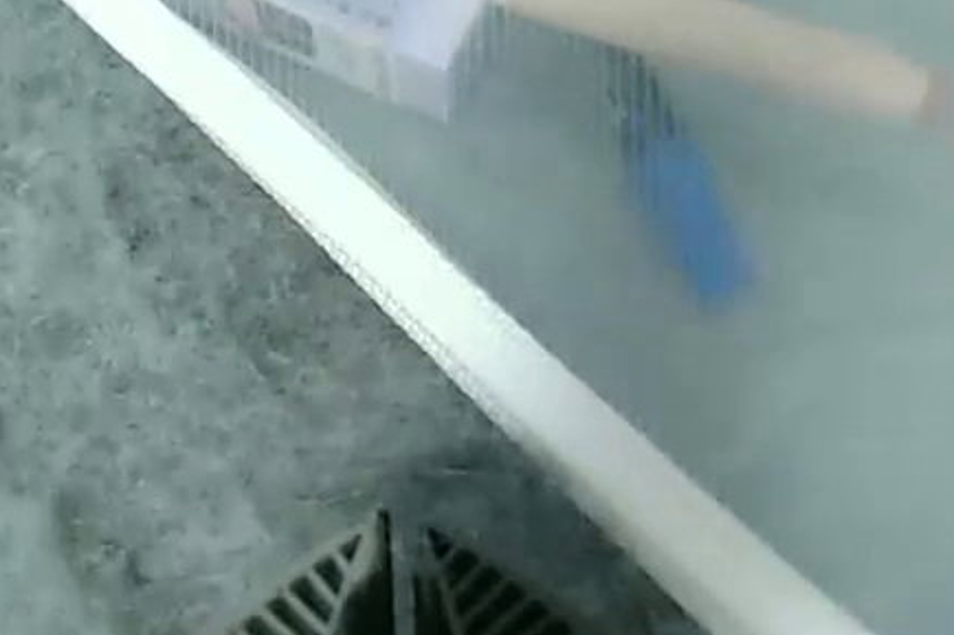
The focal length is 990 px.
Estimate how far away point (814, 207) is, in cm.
15.6
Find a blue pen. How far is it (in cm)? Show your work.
Position in the image: (667, 163)
Endpoints: (608, 48), (732, 296)
Apparent size = √((732 - 608)² + (296 - 48)²) = 277 px
Actual size ≈ 4.6 cm
Depth = focal length × actual size / apparent size = 990 × 4.6 / 277 = 16.4 cm
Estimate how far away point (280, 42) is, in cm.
17.2
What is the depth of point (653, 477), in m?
0.145
